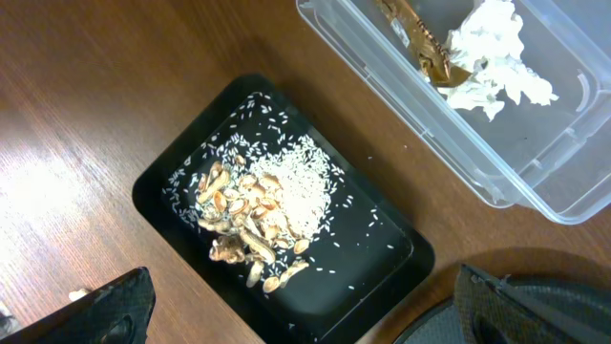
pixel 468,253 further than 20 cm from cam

yes

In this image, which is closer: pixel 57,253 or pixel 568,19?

pixel 568,19

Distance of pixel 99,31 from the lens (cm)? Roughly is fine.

35

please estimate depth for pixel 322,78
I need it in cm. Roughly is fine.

34

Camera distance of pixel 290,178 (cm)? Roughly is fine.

34

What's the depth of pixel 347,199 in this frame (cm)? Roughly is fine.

34

